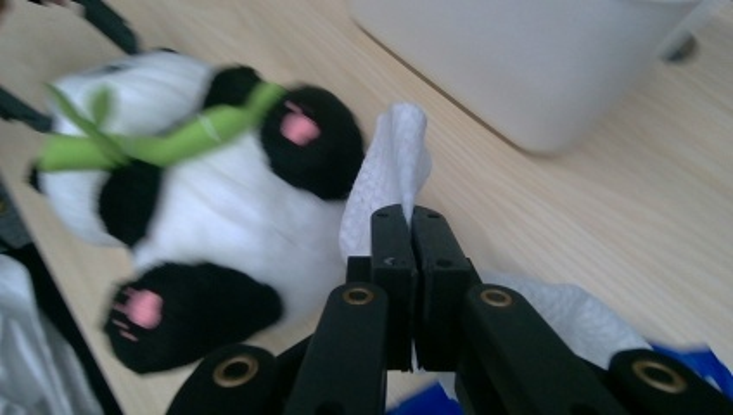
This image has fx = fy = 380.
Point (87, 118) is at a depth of 194 millimeters.
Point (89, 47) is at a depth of 372 millimeters.
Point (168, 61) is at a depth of 232 millimeters.
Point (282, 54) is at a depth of 353 millimeters.
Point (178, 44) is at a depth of 367 millimeters.
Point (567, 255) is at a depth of 264 millimeters.
